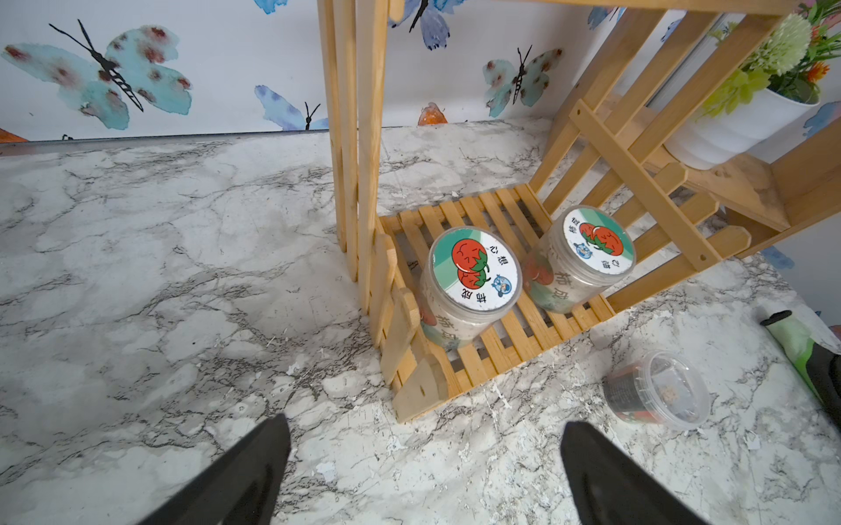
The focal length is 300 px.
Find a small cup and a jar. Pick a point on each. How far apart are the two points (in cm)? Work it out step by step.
Small cup: pixel (655, 390), depth ≈ 28.5 cm
Jar: pixel (582, 257), depth ≈ 27.5 cm
Gap in the image plane ≈ 14.2 cm
Depth gap = 28.5 - 27.5 = 1.0 cm
Distance = √(gap in the image plane² + depth gap²) = √(14.2² + 1.0²) = 14.2 cm
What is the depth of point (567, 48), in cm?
49.4
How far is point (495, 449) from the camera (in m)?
0.286
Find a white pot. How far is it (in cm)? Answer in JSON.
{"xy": [708, 141], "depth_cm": 40.7}
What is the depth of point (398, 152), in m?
0.447
